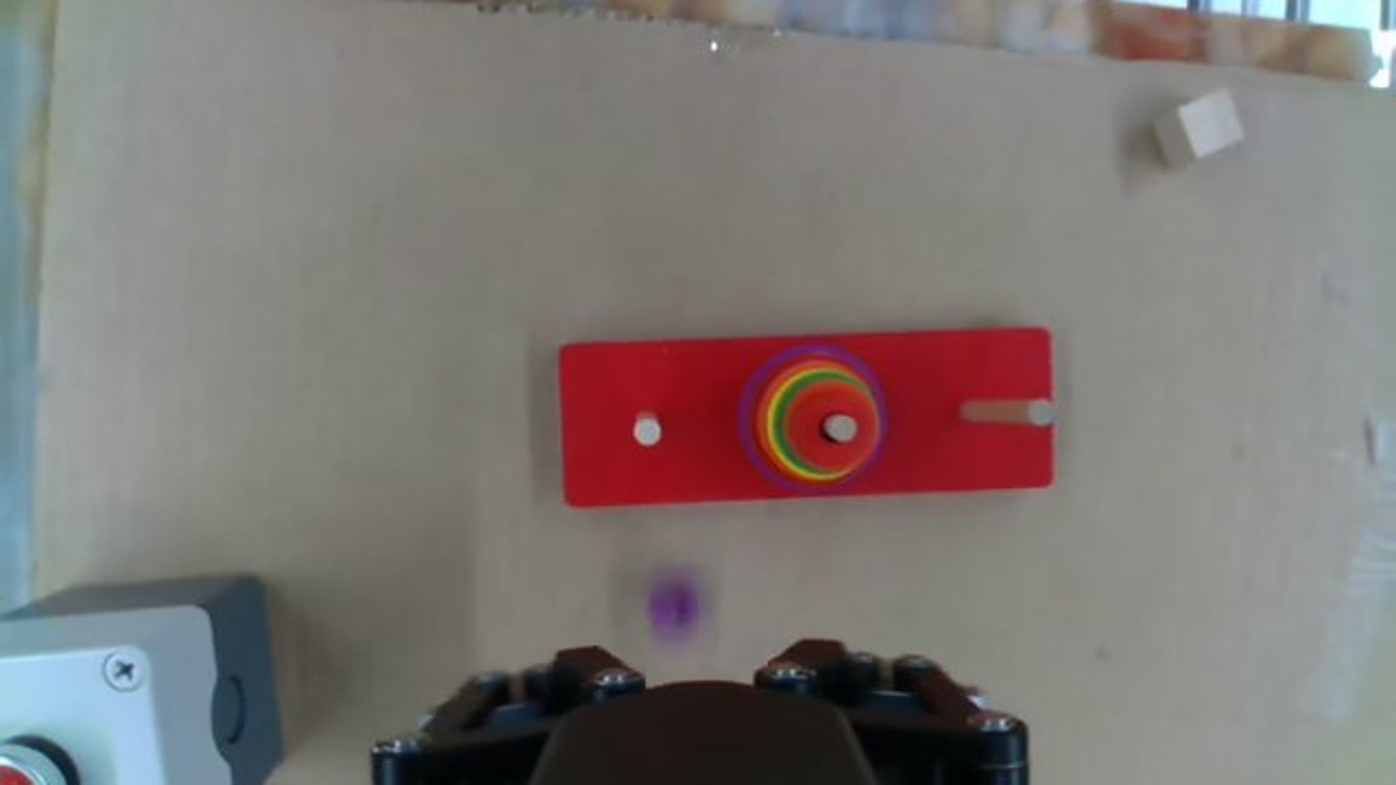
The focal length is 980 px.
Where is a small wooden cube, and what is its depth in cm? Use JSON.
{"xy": [1200, 131], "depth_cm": 35.4}
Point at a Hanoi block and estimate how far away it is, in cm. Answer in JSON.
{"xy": [816, 452], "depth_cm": 31.1}
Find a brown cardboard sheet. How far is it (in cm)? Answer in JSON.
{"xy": [328, 260], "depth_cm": 35.1}
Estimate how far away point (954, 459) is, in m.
0.359
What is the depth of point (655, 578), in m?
0.365
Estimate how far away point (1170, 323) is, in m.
0.375
